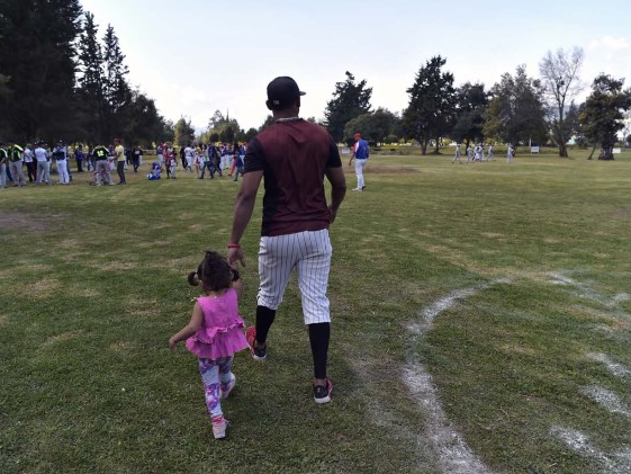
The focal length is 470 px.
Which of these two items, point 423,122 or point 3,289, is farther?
point 423,122

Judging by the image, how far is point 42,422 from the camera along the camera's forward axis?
3.13m

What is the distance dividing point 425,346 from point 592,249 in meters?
5.66

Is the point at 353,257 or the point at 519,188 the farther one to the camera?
the point at 519,188

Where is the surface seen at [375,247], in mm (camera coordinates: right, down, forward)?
(1063, 180, 8449)

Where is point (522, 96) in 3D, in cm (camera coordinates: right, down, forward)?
(2848, -1935, 6537)

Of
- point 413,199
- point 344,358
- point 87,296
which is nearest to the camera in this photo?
point 344,358

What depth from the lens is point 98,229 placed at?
33.1 feet

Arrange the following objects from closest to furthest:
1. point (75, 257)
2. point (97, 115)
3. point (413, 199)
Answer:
point (75, 257) → point (413, 199) → point (97, 115)

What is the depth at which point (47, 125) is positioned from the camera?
38236 millimetres

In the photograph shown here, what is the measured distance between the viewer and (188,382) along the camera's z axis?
3.68 m

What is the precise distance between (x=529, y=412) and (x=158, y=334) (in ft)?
10.6

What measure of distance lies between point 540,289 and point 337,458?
14.2 feet

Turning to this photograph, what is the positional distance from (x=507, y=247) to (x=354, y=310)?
4.48 m

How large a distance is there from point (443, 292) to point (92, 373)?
4087 mm

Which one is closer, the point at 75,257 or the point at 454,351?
the point at 454,351

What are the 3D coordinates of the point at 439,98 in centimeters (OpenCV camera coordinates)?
(1820, -2036, 6976)

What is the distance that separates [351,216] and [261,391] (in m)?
8.43

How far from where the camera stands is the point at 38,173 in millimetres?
21816

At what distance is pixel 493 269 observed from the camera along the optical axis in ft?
23.1

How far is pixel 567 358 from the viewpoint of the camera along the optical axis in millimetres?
4184

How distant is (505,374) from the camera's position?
3882 millimetres

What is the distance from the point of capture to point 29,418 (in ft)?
10.4
